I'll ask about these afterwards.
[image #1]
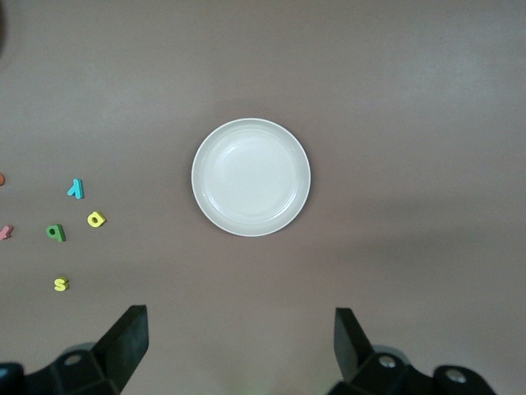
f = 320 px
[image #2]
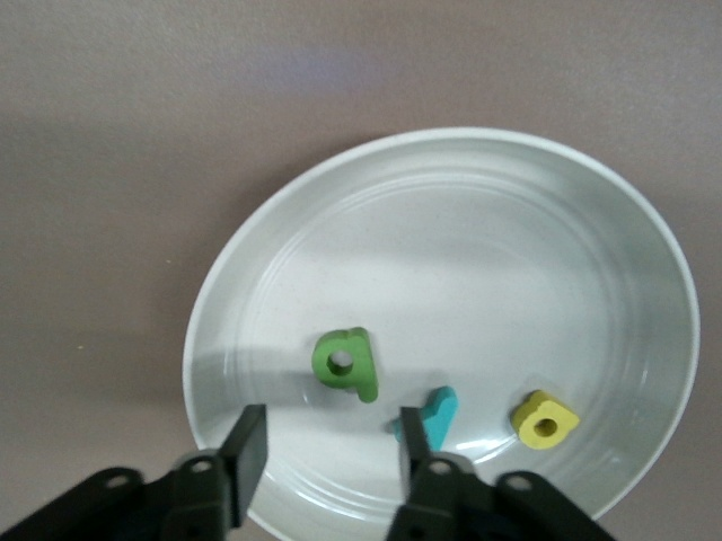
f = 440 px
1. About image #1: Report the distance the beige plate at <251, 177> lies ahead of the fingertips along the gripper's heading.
Approx. 39.8 centimeters
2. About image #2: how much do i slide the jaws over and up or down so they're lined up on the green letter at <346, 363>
Right: 0.4 centimeters and up: 1.8 centimeters
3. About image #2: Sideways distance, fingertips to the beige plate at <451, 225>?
Right: 4.5 centimeters
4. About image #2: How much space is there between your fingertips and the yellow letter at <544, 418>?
Approx. 10.3 centimeters
